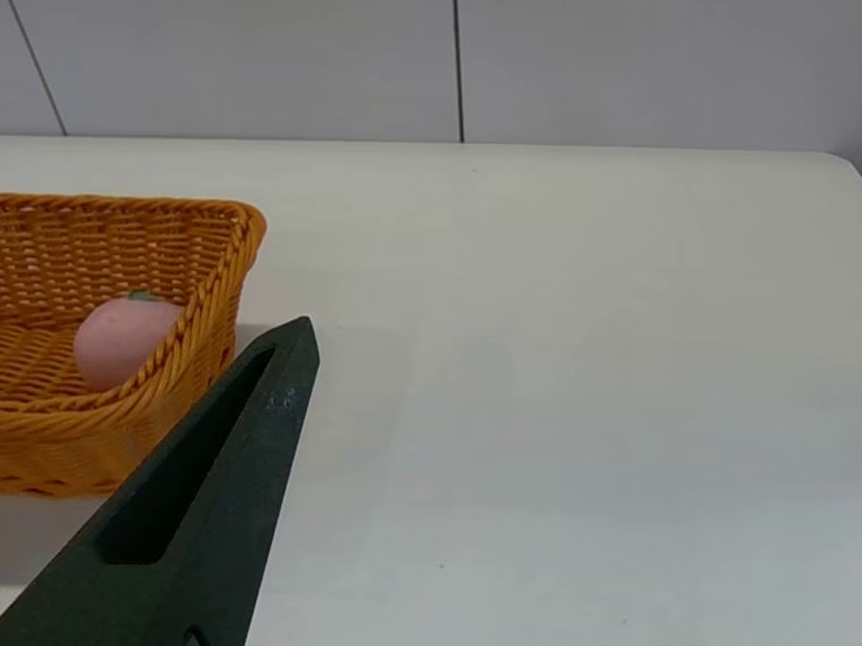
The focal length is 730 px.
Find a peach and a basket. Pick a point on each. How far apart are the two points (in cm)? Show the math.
Peach: pixel (124, 340), depth ≈ 36.1 cm
Basket: pixel (29, 453), depth ≈ 28.4 cm
Offset across the image ≈ 4.7 cm
Depth offset = 36.1 - 28.4 = 7.7 cm
Total distance = √(offset across the image² + depth offset²) = √(4.7² + 7.7²) = 9.0 cm
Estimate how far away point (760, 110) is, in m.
0.643
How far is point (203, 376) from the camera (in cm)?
34.3
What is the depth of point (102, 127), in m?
0.680
